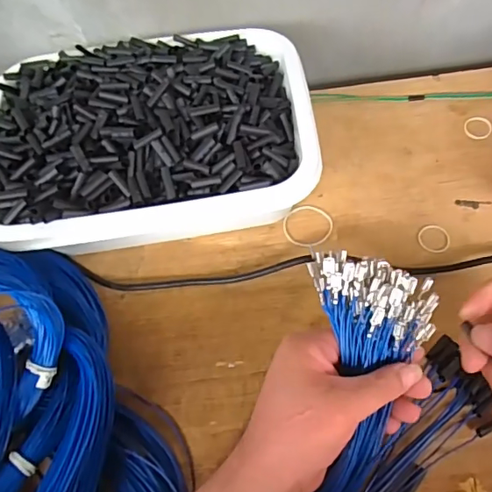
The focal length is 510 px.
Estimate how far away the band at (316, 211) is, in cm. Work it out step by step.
Edges: (282, 227), (334, 227)
Actual span ≈ 4.9 cm
Span in pixels = 334 − 282 = 52 px
Distance from the camera = focal length × actual span / span in pixels = 510 × 4.9 / 52 = 48.1 cm
